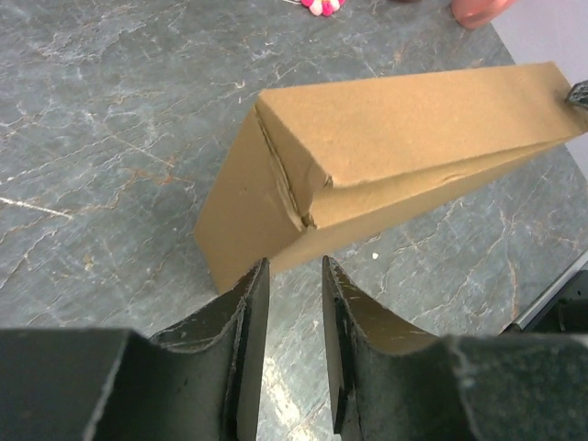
what depth is the surface at (250,297) at
Measure in metres.

approximately 0.10 metres

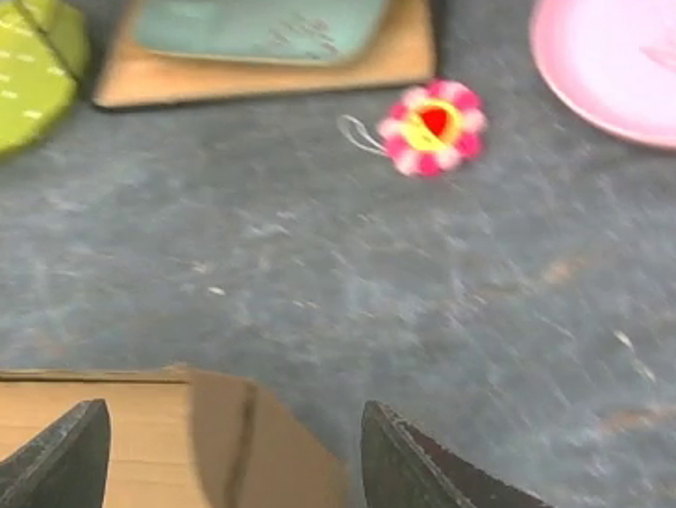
what depth is the surface at (593,199) at
Measure in metres.

approximately 0.49 metres

